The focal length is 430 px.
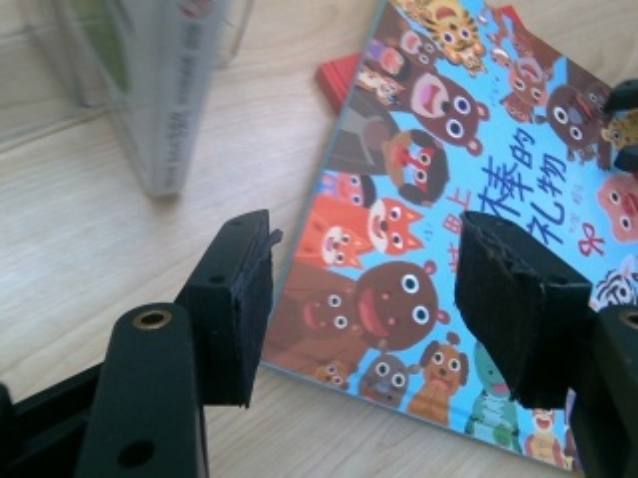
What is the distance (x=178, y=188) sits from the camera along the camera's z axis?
0.194 m

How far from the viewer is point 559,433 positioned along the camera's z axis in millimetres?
225

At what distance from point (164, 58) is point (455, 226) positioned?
17.4cm

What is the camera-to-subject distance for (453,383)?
21.0 centimetres

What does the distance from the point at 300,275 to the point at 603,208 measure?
0.708ft

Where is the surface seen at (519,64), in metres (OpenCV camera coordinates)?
(0.133, -0.116, 0.285)

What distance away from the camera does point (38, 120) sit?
0.629ft

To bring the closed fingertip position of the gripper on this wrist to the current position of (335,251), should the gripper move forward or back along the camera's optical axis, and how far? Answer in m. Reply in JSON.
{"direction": "forward", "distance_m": 0.091}

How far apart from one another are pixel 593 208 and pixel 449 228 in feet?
0.385

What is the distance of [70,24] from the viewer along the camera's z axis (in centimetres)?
15.9

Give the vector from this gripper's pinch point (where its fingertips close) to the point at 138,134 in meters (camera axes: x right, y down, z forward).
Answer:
(-0.077, -0.046, 0.046)

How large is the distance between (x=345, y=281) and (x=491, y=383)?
0.305ft

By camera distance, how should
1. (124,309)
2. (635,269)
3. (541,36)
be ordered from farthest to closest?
(541,36) > (635,269) > (124,309)

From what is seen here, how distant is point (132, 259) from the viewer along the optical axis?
19.2cm

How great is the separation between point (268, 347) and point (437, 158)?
13.8cm

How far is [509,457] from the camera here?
236 mm

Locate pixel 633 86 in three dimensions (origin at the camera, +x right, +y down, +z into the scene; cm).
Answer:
(20.9, -10.1, 28.3)

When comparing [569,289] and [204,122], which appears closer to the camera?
[569,289]

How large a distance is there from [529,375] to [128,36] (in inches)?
4.92

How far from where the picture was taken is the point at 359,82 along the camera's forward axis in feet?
0.767

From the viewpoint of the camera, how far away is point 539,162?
0.882ft

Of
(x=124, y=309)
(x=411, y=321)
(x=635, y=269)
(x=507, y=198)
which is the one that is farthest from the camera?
(x=635, y=269)

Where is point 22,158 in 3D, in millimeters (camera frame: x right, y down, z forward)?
(-127, -35, 186)

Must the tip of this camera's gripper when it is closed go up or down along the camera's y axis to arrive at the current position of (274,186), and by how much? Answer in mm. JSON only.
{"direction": "up", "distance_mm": 35}

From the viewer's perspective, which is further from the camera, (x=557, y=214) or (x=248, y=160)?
(x=557, y=214)

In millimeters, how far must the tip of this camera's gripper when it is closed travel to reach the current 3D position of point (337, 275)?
89

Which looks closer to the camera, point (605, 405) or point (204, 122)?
point (605, 405)
